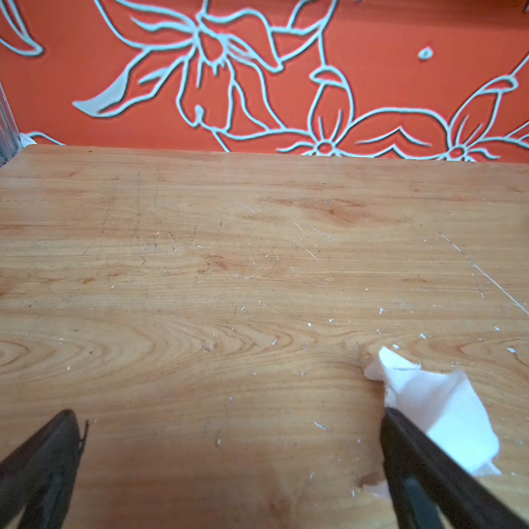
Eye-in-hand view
hand lateral shift for the white tissue at pixel [436, 399] (cm): right: 11
the white tissue at pixel [436, 399] ahead of fingertips along the tool axis (cm): 5
